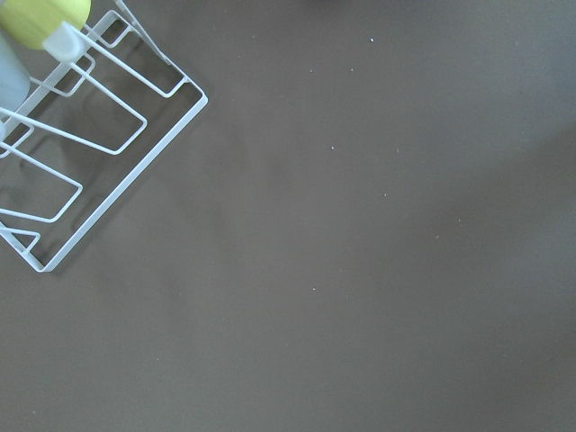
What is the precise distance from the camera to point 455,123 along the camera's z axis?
0.39 metres

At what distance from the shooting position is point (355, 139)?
39.5 centimetres

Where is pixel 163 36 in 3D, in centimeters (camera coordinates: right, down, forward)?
(-12.4, -18.1, 41.5)

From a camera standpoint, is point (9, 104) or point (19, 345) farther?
point (19, 345)

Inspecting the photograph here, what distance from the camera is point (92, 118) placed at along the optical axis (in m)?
0.41

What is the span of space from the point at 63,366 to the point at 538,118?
0.50 metres

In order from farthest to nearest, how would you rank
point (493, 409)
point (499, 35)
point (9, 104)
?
point (499, 35) > point (493, 409) > point (9, 104)

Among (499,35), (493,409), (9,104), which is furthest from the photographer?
(499,35)

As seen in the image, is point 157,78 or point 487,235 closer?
point 487,235

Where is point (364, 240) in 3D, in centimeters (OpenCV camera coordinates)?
(7.0, 2.1, 38.6)

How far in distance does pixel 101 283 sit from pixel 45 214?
88 mm

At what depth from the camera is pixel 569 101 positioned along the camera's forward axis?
0.39 meters

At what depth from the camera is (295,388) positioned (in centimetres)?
37.7

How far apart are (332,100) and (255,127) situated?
0.256 ft

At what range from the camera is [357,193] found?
39.0 cm

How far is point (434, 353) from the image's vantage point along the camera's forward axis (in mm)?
373

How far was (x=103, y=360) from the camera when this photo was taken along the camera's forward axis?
0.39 meters

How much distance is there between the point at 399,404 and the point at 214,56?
14.50 inches

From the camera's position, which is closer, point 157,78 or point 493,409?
point 493,409

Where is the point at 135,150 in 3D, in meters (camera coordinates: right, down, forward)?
(-0.148, -0.066, 0.405)

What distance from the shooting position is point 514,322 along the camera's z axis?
37.1 centimetres

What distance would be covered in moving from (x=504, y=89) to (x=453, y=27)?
77 mm

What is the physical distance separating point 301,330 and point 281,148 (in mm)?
171
